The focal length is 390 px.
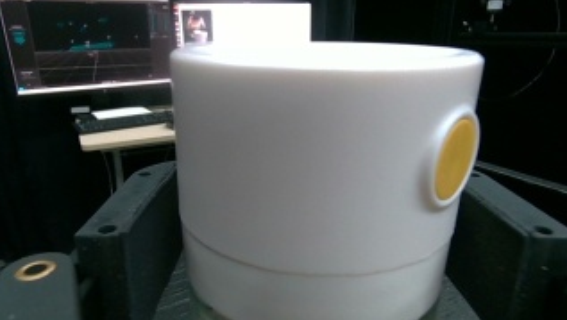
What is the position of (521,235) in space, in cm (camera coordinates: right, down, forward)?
(4.4, 1.4, 7.4)

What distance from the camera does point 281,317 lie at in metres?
0.069

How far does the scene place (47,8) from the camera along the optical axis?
5.526 ft

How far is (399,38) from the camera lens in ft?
4.605

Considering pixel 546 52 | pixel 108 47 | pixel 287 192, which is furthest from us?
pixel 108 47

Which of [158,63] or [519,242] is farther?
[158,63]

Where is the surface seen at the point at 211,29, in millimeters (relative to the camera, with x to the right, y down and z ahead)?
(-376, -684, 2021)

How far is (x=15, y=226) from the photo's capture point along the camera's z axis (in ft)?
6.600

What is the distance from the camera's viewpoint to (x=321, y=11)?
2376 mm

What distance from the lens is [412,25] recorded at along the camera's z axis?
1.367 metres

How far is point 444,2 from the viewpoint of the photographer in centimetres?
127.3

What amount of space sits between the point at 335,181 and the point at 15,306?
55 millimetres

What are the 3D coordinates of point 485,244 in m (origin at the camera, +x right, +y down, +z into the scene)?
(0.043, 0.018, 0.083)

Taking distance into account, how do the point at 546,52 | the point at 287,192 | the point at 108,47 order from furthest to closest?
1. the point at 108,47
2. the point at 546,52
3. the point at 287,192

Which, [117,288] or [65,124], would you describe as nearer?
[117,288]

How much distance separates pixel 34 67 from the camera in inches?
66.42

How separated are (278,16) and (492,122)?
3.938ft

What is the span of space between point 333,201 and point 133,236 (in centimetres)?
4.0

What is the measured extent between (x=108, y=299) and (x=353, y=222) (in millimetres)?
50

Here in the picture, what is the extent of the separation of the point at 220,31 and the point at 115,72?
579 mm

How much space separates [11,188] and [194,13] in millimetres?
1345

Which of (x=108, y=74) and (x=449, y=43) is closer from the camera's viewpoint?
(x=449, y=43)

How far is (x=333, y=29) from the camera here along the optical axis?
240.9 cm
